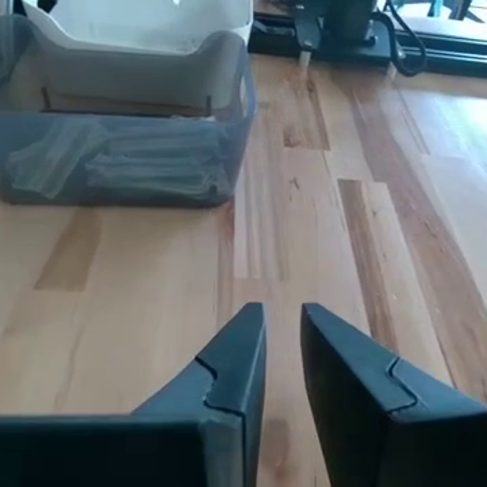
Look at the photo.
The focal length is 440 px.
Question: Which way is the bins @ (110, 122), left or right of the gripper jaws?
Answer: Left

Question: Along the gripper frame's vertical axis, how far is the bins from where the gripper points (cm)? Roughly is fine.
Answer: Up by 3 centimetres

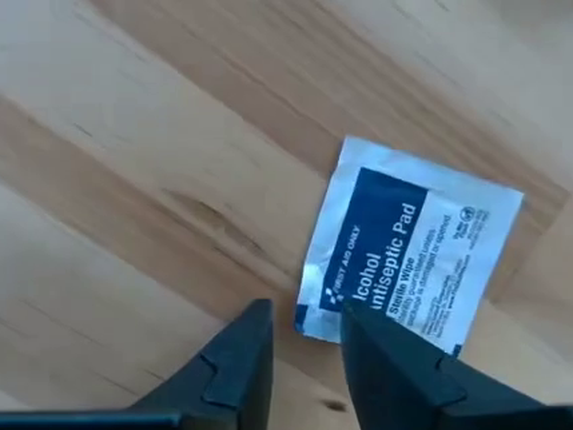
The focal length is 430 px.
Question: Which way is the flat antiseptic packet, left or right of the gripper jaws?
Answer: Right

